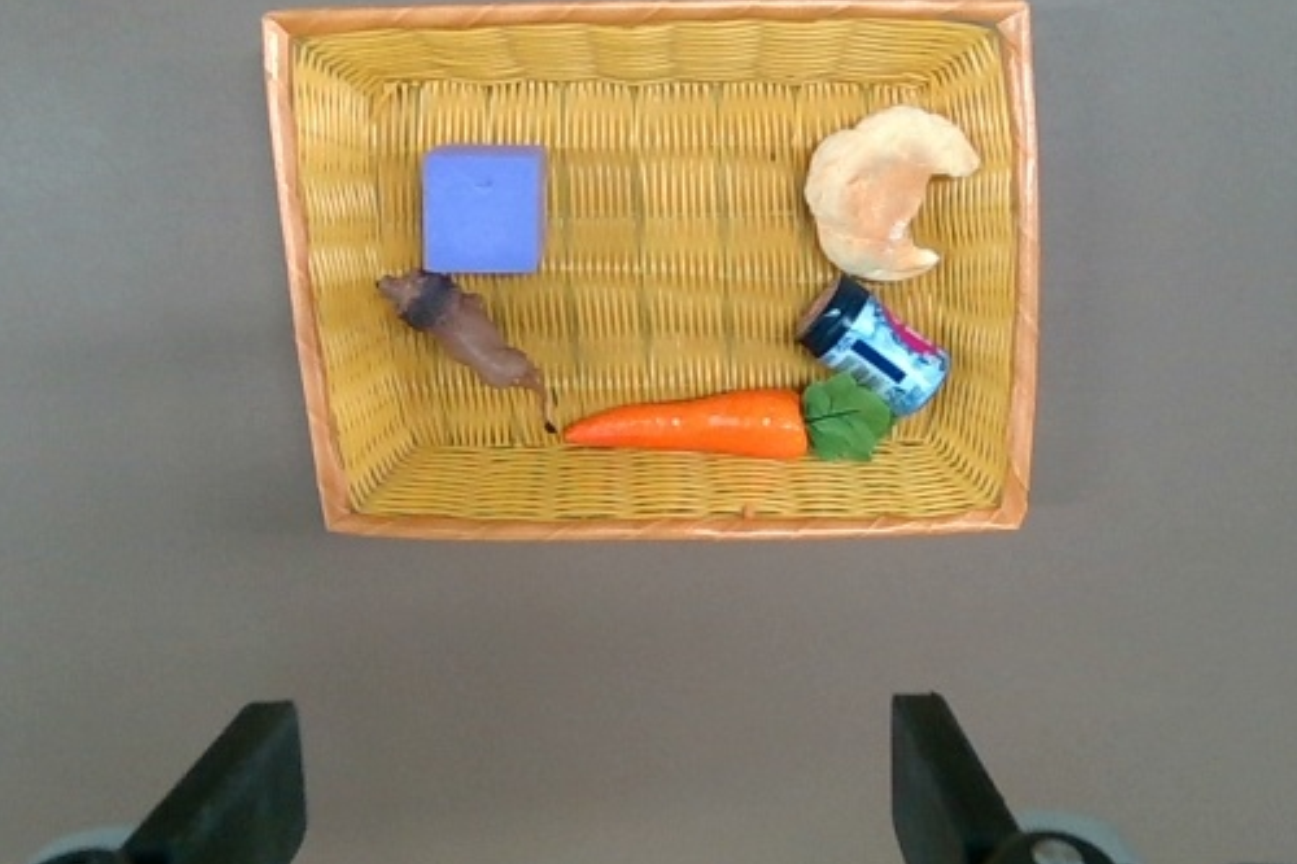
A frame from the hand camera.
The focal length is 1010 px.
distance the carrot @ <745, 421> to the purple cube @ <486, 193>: 19.0 cm.
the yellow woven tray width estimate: 38.6 cm.
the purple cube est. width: 6.3 cm.
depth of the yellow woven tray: 56.5 cm.
